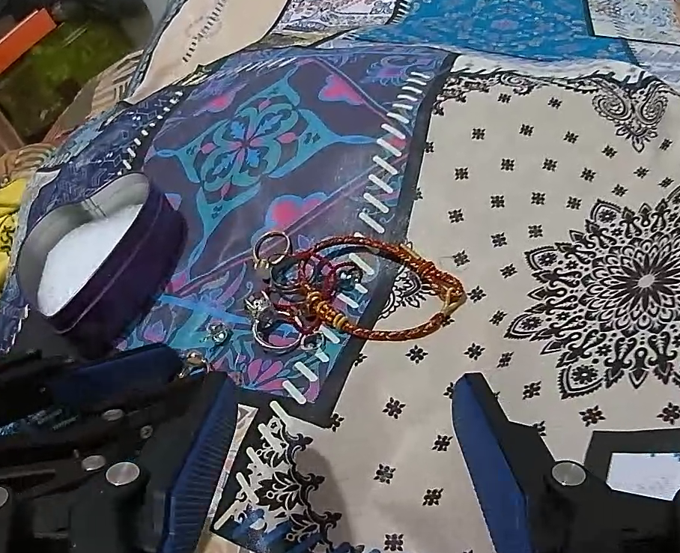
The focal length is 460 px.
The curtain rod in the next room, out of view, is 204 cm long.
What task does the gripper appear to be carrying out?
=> Putting jewelry into a tin
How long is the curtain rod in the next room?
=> The curtain rod is 204 cm long.
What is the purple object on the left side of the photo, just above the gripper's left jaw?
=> An open metal tin
Less than 7 in between the lens and the spot at pixel column 642, row 439?
=> yes
Report the depth value at the bed cover located at column 654, row 261. Give it in inches. Roughly is fine. Digits only.
=> 6
Depth estimate for the spot at pixel column 475, row 545, please. Give it in inches. Roughly is fine. Digits only.
=> 5
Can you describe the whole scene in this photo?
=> A gripper with dark jaws and blue pads reaches over a patterned, patchwork-style fabric. A braided red and gold bracelet lies in the middle with several rings and other small jewelry. An open purple tin with a white bottom sits to the left.
